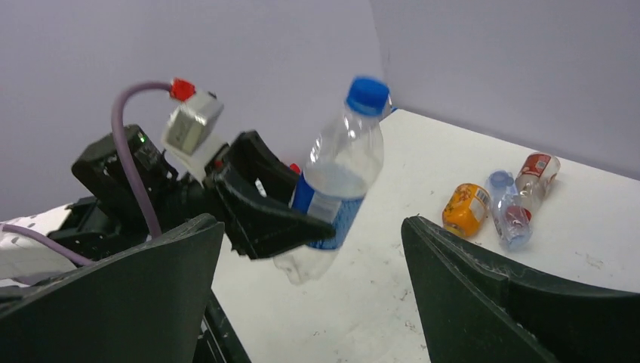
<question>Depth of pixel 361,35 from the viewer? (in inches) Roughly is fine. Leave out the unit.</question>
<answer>34</answer>
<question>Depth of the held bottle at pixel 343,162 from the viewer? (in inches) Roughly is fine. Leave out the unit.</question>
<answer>10</answer>
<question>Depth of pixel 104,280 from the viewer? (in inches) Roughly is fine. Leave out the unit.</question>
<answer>3</answer>
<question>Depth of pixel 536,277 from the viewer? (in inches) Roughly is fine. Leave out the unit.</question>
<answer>3</answer>
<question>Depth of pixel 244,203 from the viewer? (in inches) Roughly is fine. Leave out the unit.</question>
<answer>11</answer>
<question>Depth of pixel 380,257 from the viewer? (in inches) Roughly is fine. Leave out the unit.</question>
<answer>24</answer>
